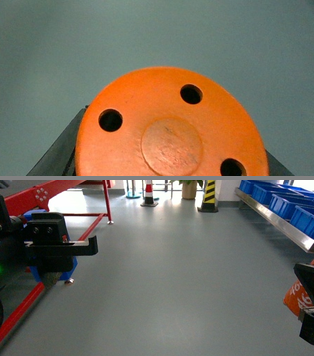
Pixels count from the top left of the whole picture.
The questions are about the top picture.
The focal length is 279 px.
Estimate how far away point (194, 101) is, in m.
0.07
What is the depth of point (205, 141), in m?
0.07
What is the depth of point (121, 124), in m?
0.07
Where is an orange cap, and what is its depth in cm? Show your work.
Location: (172, 144)
Opposite edges: (77, 139), (261, 139)
Apparent size = 261 − 77 = 184 px
True size ≈ 4.6 cm
Depth = focal length × true size ÷ apparent size = 279 × 4.6 ÷ 184 = 7.0 cm
